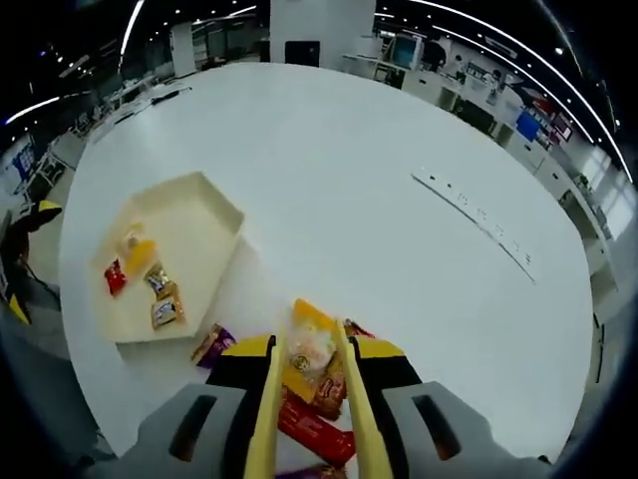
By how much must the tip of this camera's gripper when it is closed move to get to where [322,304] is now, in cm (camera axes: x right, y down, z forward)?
(-0.5, -0.1, 5.5)

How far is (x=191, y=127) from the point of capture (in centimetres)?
37.7

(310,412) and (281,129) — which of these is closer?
(310,412)

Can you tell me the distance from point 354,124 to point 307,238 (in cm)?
31.0

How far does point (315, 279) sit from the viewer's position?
0.196 m

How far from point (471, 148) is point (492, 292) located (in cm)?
44.0

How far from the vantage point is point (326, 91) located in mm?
525

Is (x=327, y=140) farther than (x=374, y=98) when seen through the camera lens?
No

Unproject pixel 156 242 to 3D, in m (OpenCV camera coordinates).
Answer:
(-0.190, -0.002, 0.200)

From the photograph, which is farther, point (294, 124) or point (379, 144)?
point (294, 124)

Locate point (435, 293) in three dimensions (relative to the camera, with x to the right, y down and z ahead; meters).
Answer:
(0.126, 0.052, 0.191)

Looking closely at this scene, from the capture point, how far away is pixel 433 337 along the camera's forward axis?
16.6 centimetres

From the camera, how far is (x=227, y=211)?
0.207 meters

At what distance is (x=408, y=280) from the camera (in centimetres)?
19.9

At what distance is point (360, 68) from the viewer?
77.86 inches

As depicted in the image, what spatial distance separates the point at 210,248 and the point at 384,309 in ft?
0.599

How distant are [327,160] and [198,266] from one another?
0.761 feet

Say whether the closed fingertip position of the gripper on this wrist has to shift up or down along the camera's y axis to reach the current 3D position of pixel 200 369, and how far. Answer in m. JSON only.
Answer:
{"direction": "down", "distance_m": 0.055}

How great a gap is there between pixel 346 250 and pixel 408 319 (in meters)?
0.094

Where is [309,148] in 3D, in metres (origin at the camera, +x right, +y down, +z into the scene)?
(-0.009, -0.157, 0.319)

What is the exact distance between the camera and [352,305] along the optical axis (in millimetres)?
184

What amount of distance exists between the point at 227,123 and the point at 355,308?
438 mm

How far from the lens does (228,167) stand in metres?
0.286

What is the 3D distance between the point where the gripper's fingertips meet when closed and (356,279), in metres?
0.079

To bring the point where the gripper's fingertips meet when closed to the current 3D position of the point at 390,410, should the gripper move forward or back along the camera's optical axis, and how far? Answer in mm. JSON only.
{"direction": "back", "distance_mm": 82}

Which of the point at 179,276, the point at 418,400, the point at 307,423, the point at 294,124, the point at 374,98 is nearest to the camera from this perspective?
the point at 418,400

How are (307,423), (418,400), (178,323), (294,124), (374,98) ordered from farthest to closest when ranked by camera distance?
1. (374,98)
2. (294,124)
3. (178,323)
4. (307,423)
5. (418,400)
